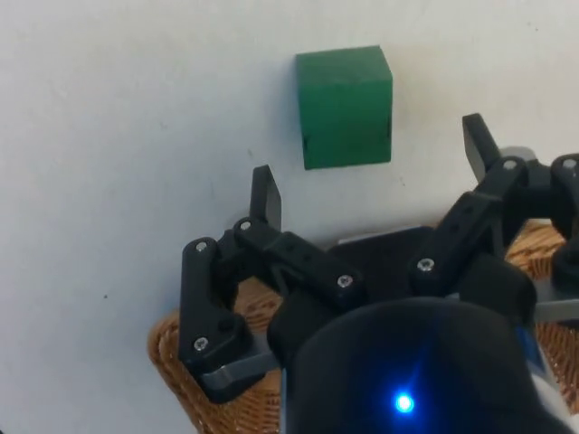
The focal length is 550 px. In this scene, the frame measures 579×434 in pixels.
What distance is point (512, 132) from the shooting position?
35.3cm

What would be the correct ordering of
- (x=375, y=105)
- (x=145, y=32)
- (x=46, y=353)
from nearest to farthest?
(x=375, y=105) < (x=145, y=32) < (x=46, y=353)

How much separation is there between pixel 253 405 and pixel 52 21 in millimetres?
327

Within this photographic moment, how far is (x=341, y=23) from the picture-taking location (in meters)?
0.312

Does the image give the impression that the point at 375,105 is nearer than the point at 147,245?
Yes

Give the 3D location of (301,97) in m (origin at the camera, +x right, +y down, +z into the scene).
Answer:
(0.005, -0.067, 0.284)

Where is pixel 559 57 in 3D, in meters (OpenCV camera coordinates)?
(0.157, -0.100, 0.326)

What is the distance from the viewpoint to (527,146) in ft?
1.176

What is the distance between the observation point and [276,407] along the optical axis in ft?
1.554

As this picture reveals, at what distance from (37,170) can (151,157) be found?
0.248 feet

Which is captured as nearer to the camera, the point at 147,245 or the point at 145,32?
the point at 145,32

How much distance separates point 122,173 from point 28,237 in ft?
0.298

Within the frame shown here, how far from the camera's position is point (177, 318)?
1.138 feet

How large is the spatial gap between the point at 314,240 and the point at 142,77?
0.160m

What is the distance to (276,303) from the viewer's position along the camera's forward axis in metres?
0.341

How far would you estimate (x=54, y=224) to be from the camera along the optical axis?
1.270ft

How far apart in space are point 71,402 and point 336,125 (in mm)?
369

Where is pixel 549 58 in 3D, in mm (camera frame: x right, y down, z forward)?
(152, -99, 326)

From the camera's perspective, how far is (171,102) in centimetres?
33.7

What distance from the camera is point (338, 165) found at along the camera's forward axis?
1.015ft

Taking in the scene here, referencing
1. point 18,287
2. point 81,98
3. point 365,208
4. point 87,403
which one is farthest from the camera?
point 87,403

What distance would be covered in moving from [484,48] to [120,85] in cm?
21.5

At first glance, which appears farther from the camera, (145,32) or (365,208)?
(365,208)
